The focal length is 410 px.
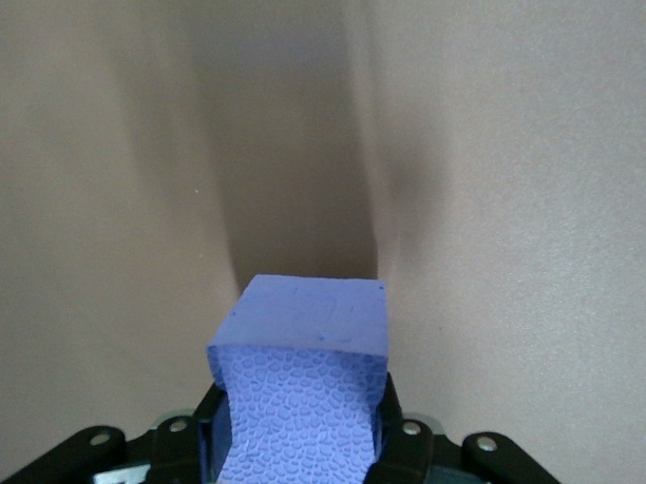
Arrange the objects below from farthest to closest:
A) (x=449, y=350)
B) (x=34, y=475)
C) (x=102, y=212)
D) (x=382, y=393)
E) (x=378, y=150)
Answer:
(x=102, y=212) > (x=449, y=350) > (x=378, y=150) > (x=382, y=393) > (x=34, y=475)

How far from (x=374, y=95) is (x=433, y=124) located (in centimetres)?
2.7

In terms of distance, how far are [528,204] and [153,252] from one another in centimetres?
18.4

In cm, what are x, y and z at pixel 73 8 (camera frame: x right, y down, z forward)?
(-11.2, -10.5, 18.7)

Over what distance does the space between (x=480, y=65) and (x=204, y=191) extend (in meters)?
0.133

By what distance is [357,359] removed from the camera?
4.90 inches

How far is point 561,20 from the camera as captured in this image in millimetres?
141

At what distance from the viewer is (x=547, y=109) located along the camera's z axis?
0.494ft

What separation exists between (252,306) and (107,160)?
0.120 meters

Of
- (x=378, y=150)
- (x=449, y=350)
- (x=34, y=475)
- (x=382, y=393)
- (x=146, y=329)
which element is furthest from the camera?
(x=146, y=329)

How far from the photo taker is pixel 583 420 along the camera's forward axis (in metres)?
0.187

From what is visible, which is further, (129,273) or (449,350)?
(129,273)

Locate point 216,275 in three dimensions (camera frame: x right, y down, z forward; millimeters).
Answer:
(-55, 18, 215)

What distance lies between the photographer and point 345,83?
16.7 cm

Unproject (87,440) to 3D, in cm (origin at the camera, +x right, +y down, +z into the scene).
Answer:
(-6.1, 5.2, 10.6)

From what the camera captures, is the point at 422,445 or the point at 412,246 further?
the point at 412,246

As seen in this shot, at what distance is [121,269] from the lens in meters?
0.231

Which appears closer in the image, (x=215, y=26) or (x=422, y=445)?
(x=422, y=445)

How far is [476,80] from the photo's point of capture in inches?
6.06

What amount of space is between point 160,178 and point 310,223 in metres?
0.079

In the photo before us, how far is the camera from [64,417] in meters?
0.291

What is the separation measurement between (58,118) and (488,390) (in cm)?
25.3

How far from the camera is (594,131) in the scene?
0.149 m
